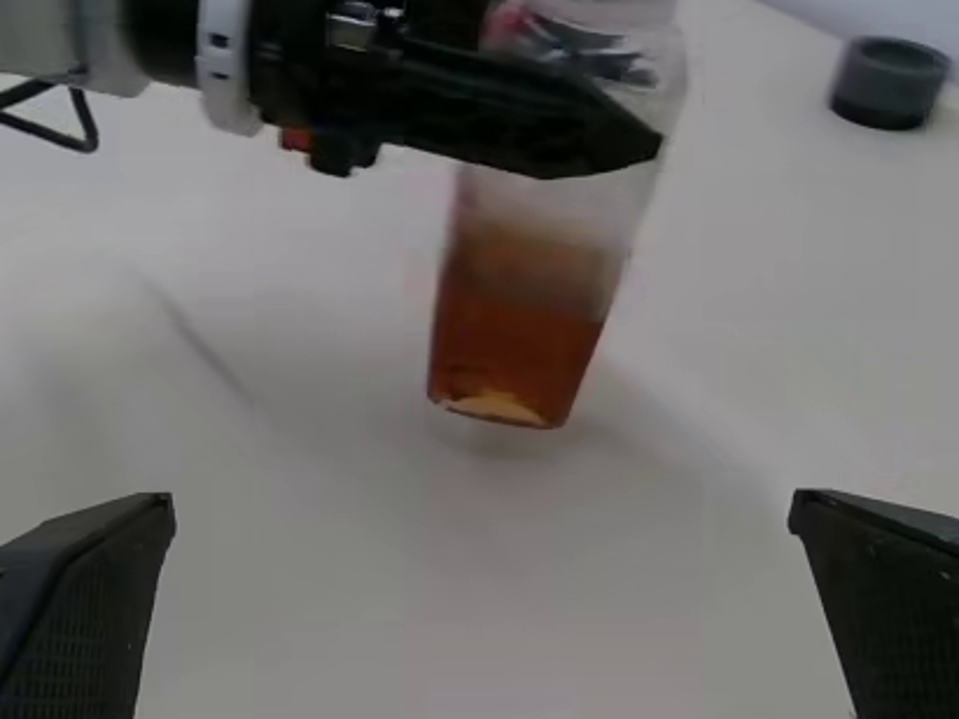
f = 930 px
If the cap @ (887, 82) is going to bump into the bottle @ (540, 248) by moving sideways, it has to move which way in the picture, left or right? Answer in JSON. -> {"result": "left"}
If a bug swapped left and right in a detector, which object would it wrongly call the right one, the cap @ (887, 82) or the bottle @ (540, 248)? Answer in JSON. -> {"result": "the bottle"}
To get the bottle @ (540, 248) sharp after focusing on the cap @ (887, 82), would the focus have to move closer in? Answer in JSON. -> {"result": "yes"}
